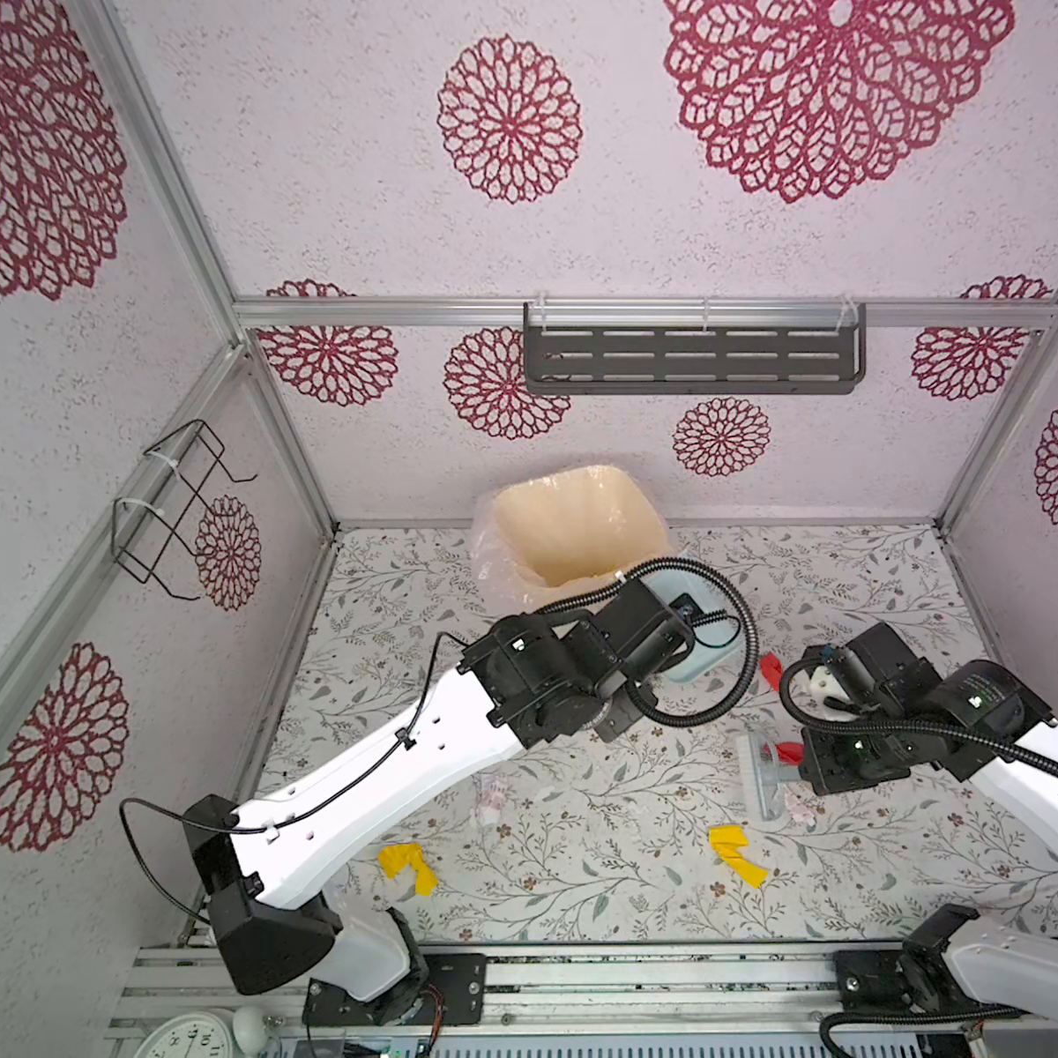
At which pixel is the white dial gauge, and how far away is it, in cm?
(193, 1034), 69.4 cm
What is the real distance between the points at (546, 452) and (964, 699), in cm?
83.6
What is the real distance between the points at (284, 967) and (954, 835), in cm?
81.0
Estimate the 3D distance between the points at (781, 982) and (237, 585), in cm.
92.6
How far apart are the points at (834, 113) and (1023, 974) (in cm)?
92.1
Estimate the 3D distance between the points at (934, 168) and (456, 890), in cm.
108.8
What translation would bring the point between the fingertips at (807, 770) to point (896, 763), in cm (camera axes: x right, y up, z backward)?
3.0, 5.1, 15.9
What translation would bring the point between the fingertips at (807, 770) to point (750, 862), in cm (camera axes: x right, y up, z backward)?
-3.9, -15.1, -11.3
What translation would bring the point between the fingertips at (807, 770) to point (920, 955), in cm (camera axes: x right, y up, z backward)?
10.0, -17.5, 5.7
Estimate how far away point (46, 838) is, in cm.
65.8
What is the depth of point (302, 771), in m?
0.931
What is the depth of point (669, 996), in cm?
75.9
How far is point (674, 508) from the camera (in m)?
1.259
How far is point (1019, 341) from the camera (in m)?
1.004
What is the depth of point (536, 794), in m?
0.911
